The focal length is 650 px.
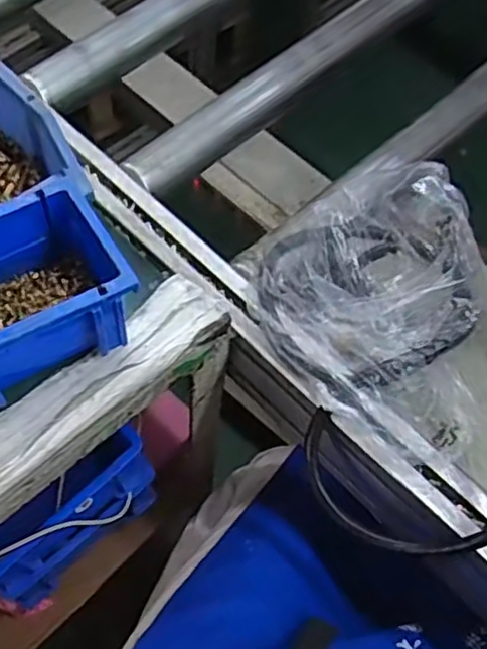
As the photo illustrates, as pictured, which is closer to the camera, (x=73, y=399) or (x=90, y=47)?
(x=73, y=399)

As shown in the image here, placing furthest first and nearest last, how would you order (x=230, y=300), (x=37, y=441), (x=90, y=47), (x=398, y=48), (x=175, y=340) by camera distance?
(x=398, y=48) → (x=90, y=47) → (x=230, y=300) → (x=175, y=340) → (x=37, y=441)

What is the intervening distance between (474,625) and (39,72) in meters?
0.653

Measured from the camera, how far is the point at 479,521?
45.6 cm

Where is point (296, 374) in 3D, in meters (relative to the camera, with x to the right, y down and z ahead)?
(0.039, 0.039, 0.491)

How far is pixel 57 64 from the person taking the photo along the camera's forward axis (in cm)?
67.8

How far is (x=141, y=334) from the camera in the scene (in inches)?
18.76

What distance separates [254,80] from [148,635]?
0.538 m

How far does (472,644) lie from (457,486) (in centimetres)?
15.5

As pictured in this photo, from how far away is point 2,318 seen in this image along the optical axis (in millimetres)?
462

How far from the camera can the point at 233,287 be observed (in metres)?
0.539

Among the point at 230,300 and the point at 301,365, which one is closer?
the point at 301,365

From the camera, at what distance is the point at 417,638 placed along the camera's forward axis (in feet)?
1.671

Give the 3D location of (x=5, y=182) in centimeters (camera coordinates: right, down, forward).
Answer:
(-18.8, -11.0, 51.9)

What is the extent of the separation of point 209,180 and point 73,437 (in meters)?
0.552

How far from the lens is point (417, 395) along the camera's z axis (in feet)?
1.593

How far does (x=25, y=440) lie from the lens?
424mm

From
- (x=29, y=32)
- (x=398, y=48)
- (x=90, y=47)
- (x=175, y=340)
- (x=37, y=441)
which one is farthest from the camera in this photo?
(x=398, y=48)

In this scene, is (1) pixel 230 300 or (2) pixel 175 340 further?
(1) pixel 230 300

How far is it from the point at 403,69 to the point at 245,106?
1.024 m

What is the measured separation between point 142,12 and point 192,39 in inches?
28.79

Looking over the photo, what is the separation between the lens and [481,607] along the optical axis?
0.482 meters

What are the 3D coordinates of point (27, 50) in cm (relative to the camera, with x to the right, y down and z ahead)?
(-35.2, -43.6, 110.3)
